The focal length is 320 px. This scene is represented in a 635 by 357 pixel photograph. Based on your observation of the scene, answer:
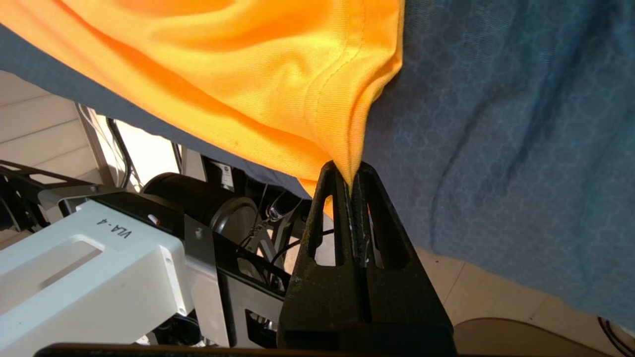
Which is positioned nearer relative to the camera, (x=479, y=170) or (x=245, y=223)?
(x=479, y=170)

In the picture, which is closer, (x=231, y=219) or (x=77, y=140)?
(x=231, y=219)

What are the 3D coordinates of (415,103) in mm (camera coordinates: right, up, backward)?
(39, 31, -134)

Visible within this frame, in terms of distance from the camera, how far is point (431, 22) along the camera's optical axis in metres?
0.112

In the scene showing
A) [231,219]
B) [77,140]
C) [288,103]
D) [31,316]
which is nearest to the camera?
[288,103]

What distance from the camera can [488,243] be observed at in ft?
0.537

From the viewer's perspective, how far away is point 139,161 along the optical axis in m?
1.321

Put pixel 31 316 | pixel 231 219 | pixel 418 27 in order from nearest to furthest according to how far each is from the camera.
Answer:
pixel 418 27 < pixel 31 316 < pixel 231 219

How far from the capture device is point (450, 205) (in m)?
0.160

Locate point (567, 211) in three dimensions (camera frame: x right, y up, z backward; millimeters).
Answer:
(101, -14, -131)

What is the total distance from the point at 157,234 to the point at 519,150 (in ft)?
1.345

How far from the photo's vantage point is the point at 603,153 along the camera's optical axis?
0.382 feet

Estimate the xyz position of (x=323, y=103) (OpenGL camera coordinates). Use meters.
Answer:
(0.001, 0.028, -0.121)

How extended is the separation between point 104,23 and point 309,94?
0.130m

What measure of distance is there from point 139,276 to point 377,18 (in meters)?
0.394

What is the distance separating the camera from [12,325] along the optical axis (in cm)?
29.3

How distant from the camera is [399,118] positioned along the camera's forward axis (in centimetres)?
14.1

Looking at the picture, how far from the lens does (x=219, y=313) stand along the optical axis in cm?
38.6

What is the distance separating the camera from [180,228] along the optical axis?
41.6 centimetres

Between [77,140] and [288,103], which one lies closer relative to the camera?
[288,103]

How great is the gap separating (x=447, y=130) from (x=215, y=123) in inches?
4.74

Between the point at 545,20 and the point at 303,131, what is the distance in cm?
9.5

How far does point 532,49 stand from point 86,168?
1.671m
